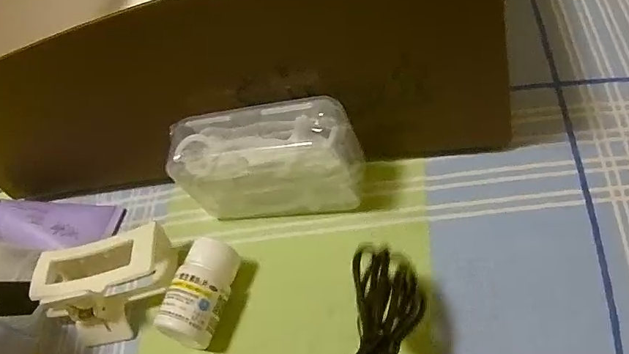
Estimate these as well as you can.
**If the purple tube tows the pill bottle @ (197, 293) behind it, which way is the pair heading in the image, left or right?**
Left.

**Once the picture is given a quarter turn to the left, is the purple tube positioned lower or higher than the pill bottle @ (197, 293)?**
Lower.

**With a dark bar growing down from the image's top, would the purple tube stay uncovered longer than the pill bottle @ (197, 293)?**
No.

